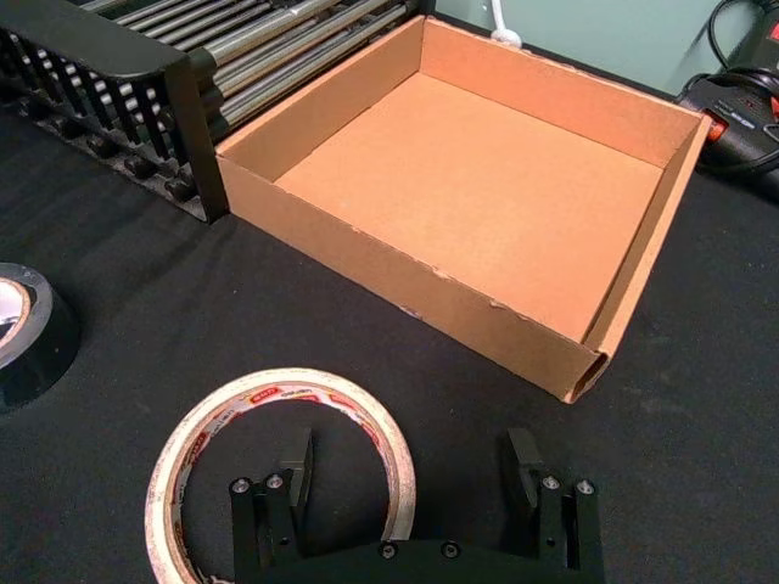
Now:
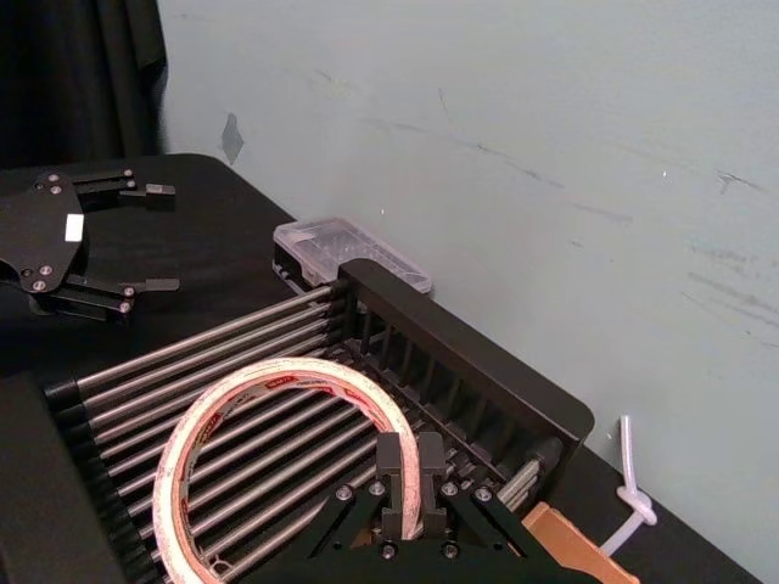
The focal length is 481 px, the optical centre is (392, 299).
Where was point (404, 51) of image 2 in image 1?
out of view
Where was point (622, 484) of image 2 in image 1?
[495, 29]
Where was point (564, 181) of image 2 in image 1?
out of view
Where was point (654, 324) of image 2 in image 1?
out of view
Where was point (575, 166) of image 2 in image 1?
out of view
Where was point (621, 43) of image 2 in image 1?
out of view
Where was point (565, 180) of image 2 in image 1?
out of view
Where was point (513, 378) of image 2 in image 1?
out of view
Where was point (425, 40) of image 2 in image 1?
out of view
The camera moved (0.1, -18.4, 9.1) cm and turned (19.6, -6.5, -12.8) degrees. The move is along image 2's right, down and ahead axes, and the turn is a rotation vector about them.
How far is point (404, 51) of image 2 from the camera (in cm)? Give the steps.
Same point in image 1: out of view, so can't triangulate
Depth ≈ 41.1 cm
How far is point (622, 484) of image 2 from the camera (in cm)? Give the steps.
Same point in image 1: (495, 29)
Lens distortion: small
With the camera's turn undone = (495, 29) rotated by (-19.6, 6.5, 12.8) degrees = (575, 242)
Shift in y = 242 − 484 = -242 px
Pixels from centre = 242 − 299 = -57 px
Depth = (focal length × move down − pixels from centre × move ahead) ÷ shift = (481 × (-18.4) − (-57) × 9.1) ÷ (-242) = (-8850.4 − (-518.7)) ÷ (-242) = -8331.7 ÷ (-242) = 34.4 cm
